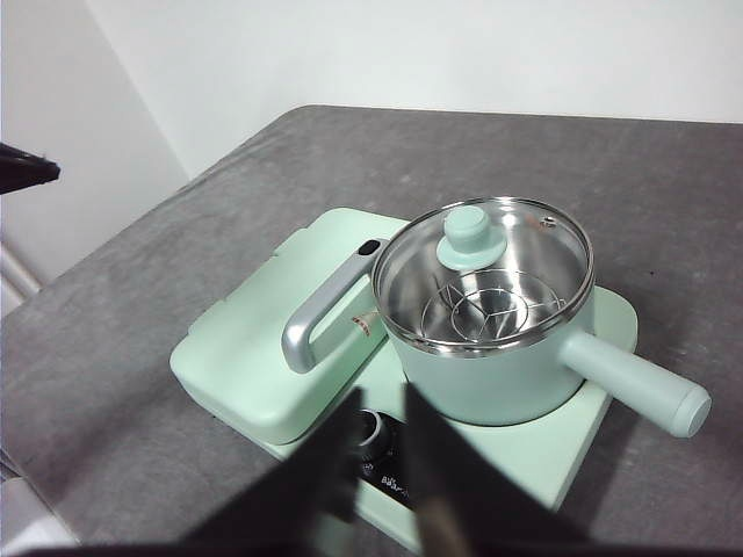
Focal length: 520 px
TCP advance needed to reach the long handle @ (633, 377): 16.0 cm.
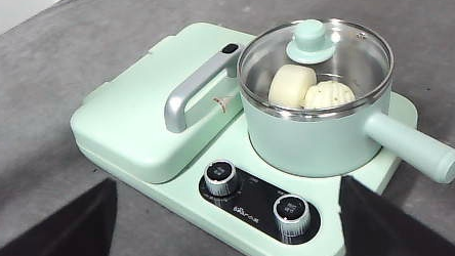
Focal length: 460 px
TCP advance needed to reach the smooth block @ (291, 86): 34.9 cm.
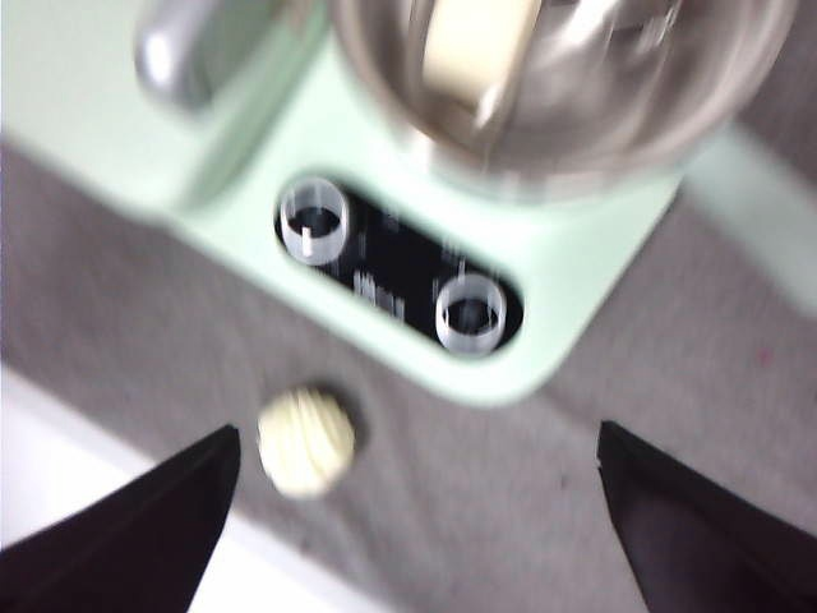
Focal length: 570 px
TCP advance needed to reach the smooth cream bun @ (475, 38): 13.1 cm.
